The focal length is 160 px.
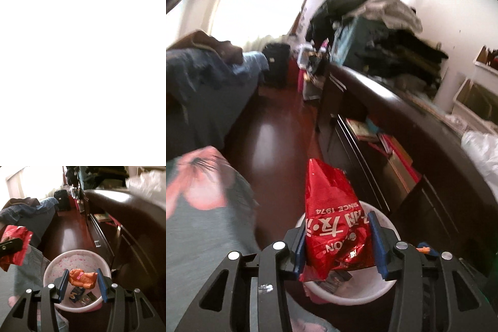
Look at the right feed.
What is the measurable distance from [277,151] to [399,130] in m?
0.93

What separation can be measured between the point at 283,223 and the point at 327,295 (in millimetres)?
610

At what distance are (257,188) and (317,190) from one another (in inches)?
33.96

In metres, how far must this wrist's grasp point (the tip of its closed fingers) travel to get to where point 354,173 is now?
0.53

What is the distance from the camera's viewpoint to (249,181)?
33.91 inches

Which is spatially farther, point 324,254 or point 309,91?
point 309,91

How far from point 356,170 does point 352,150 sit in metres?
0.09

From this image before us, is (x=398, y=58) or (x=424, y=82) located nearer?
(x=398, y=58)

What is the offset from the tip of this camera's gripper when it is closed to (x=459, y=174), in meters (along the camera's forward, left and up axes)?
(0.085, -0.222, 0.031)

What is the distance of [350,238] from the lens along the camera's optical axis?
0.285 feet

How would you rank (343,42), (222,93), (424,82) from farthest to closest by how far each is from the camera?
(343,42) → (222,93) → (424,82)

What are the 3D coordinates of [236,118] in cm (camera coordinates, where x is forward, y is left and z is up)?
(97.4, 71.5, 36.4)

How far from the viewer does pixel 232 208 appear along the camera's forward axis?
0.19 meters

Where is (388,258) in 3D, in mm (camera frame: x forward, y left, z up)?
(65, -28, -46)

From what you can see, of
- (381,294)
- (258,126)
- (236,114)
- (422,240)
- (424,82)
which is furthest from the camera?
(258,126)

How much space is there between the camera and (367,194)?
54.2 cm

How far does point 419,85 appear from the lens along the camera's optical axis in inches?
19.31

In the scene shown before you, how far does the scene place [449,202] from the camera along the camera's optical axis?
0.23 m

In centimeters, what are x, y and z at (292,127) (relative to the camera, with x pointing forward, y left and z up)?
(138.5, 35.9, 35.1)

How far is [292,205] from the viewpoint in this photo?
826 millimetres

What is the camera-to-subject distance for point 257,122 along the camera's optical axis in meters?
1.34

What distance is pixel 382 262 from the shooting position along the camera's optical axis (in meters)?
0.07

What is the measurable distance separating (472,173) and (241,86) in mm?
1349

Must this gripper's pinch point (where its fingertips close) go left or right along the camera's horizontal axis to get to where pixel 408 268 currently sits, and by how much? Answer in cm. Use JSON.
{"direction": "right", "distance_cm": 2.8}

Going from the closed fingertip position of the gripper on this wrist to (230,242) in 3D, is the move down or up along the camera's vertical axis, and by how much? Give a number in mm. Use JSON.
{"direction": "down", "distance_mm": 44}

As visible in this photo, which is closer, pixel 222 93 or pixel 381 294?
pixel 381 294

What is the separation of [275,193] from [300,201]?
0.519 ft
